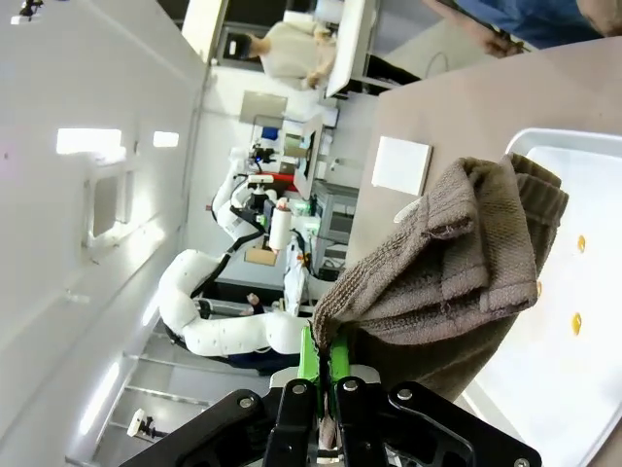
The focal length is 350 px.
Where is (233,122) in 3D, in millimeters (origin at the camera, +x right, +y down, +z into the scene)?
(-1324, -2049, 5765)

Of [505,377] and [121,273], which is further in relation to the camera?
[121,273]

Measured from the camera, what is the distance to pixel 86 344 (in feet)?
8.552

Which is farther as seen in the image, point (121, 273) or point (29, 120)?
point (121, 273)

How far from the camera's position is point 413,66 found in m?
2.899

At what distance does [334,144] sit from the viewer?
547.9 centimetres

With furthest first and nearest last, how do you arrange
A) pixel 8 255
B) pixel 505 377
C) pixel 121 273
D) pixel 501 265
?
pixel 121 273
pixel 8 255
pixel 505 377
pixel 501 265

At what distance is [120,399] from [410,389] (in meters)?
3.955

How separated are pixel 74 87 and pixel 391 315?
270.1 cm

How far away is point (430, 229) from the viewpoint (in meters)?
0.106

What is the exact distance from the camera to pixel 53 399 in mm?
1985

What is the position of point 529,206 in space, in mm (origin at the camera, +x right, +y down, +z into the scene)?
(84, -14, 119)

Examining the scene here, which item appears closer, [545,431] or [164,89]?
[545,431]

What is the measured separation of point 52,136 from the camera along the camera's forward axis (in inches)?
71.95

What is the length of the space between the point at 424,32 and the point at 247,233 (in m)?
2.675

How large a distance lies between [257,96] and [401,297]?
6.262 meters

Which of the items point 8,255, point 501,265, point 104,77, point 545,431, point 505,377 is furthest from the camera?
point 104,77

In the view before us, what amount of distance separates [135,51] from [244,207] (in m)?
2.730

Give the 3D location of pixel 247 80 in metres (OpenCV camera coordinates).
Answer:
(-1.109, -2.808, 5.693)

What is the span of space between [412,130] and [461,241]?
0.760 metres

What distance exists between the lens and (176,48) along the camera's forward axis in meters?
3.813

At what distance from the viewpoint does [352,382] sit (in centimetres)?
10.3

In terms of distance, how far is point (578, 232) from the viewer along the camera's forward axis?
1.002ft
